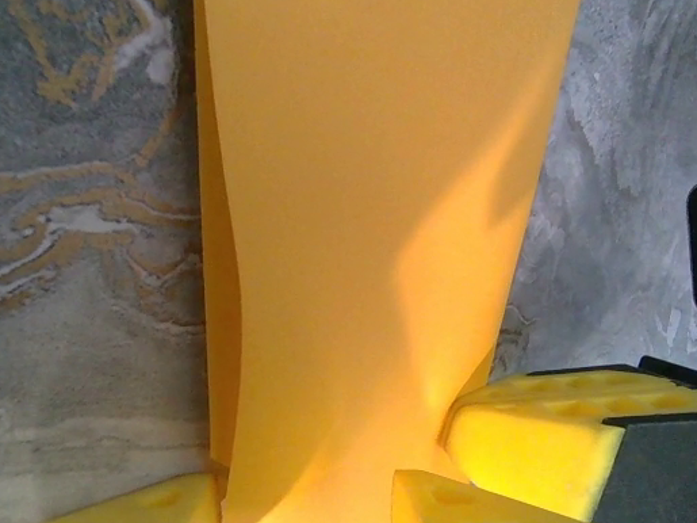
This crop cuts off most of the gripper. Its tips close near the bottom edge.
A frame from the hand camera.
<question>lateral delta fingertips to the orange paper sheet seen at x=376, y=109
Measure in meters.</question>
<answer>Right by 0.013 m</answer>
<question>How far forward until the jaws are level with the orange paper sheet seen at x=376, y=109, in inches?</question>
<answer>1.2 in</answer>
